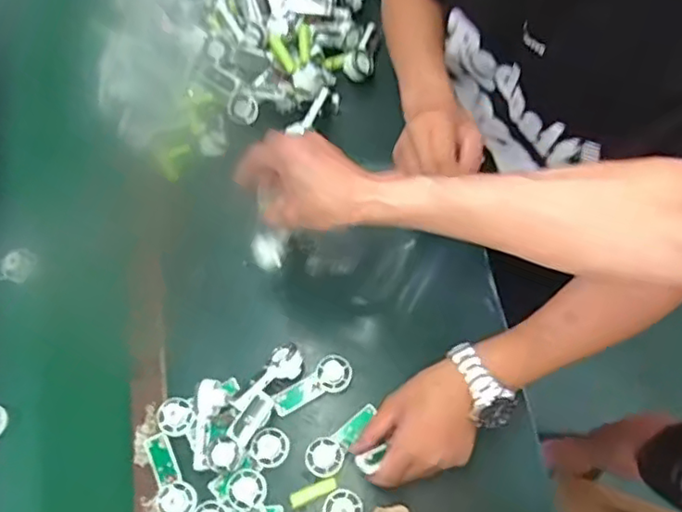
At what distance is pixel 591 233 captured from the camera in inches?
17.19

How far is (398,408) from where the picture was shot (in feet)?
2.033

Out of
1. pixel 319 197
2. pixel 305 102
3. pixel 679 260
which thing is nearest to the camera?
pixel 679 260

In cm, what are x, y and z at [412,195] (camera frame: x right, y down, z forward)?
(5.8, -4.9, 50.5)

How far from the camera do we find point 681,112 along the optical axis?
0.556 meters

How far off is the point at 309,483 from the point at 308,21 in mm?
586

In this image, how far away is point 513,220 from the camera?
46.5 cm

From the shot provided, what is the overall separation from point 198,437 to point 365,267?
0.283 meters

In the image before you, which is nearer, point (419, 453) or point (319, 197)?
point (319, 197)

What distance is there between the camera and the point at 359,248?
2.615 ft

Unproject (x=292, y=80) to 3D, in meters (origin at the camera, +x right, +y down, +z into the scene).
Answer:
(-0.063, -0.229, 0.815)

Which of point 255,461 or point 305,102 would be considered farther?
point 305,102

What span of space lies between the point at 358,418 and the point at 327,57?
0.496 metres

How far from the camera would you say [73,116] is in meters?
1.009

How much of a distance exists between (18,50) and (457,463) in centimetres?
91.8

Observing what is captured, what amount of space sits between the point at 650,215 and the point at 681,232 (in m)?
0.022

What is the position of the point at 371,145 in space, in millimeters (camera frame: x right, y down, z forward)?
(41, -152, 858)

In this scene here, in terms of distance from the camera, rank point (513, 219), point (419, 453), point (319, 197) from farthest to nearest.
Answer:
point (419, 453) → point (319, 197) → point (513, 219)

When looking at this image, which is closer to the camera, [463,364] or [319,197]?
[319,197]

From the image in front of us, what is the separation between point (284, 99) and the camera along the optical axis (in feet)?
2.703

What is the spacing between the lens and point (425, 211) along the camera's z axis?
0.502m

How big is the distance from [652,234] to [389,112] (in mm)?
496

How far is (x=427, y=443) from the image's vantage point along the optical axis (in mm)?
600
